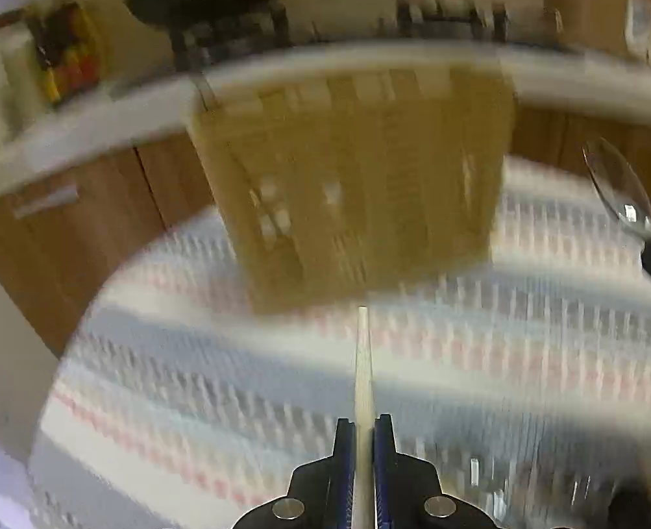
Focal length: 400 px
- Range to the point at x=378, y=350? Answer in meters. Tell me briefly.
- 0.251 m, roughly.
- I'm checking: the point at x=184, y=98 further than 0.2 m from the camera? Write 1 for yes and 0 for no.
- 1
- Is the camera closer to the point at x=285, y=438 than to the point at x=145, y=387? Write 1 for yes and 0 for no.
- 1
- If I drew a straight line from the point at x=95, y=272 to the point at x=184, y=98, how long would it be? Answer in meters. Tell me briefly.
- 0.348 m
